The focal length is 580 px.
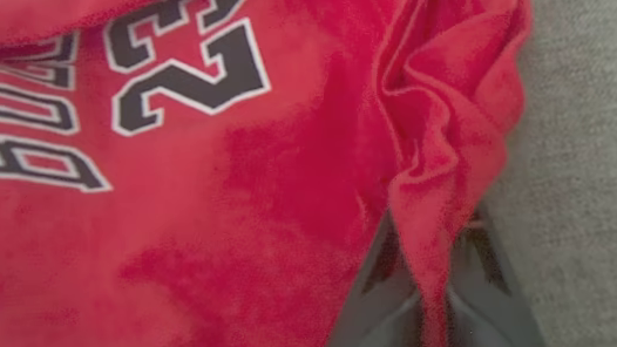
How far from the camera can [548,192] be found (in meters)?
0.10

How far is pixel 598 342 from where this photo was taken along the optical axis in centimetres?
8.8

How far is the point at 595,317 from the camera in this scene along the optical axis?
9.0 centimetres

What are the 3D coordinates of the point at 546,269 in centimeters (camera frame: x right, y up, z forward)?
(4.2, -1.7, 9.6)

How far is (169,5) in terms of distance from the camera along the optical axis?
15.3 centimetres

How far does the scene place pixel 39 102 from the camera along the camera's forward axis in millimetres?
149

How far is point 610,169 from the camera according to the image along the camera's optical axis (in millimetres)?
96

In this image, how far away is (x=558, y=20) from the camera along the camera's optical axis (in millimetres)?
110

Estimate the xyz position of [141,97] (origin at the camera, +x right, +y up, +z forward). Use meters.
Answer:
(-0.036, 0.017, 0.143)

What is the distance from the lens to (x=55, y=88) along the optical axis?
0.500 ft

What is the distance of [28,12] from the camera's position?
0.15 metres
